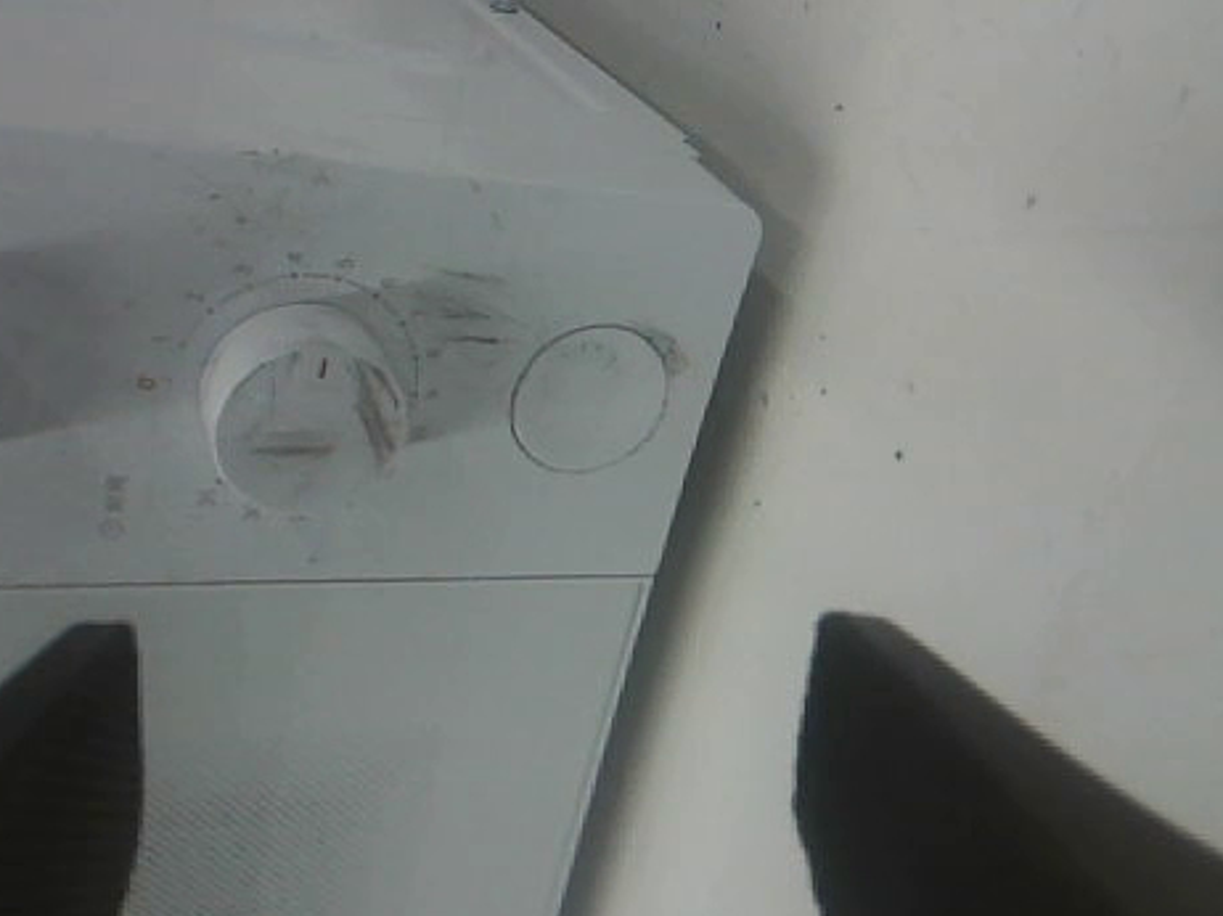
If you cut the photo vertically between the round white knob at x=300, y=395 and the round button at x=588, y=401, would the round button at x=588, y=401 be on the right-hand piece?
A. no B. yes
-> B. yes
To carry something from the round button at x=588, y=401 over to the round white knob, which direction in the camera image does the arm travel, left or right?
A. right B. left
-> B. left
